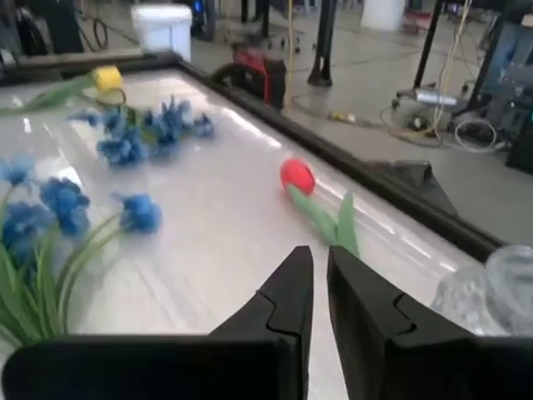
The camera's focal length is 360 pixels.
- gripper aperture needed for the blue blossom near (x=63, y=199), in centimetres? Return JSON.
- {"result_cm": 2.4}
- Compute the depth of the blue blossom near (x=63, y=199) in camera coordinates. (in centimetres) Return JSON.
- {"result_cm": 26.7}
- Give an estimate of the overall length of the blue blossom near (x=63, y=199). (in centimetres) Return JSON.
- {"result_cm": 4.9}
